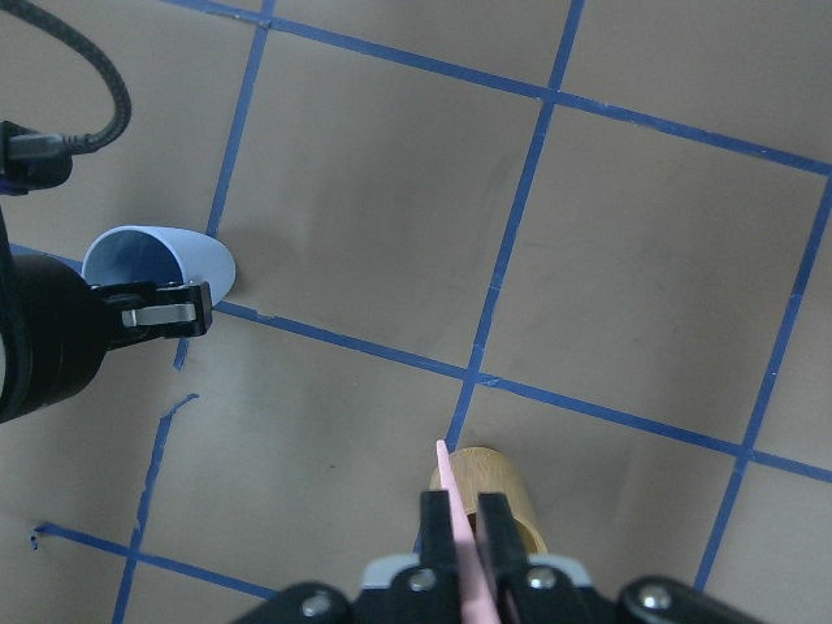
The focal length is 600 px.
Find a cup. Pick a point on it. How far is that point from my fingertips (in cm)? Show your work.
Where the fingertips would meet: at (463, 529), depth ≈ 16.0 cm
Cup: at (128, 254), depth ≈ 43.7 cm
Forward = object depth − fingertip depth = 43.7 − 16.0 = 27.7 cm
Right of the fingertips ≈ -22.2 cm
Down from the fingertips ≈ -10.0 cm
Straight-line distance = √(forward² + right² + down²) = √(27.7² + (-22.2)² + (-10.0)²) = 36.9 cm
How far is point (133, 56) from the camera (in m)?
0.501
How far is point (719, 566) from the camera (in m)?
0.509
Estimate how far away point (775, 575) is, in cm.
50.7
